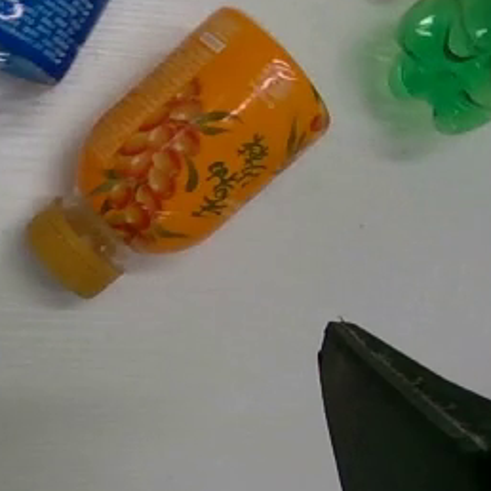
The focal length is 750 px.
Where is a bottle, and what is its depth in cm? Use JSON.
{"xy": [227, 111], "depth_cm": 25.7}
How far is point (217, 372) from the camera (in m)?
0.340
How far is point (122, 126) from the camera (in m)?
0.266
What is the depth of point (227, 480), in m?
0.347
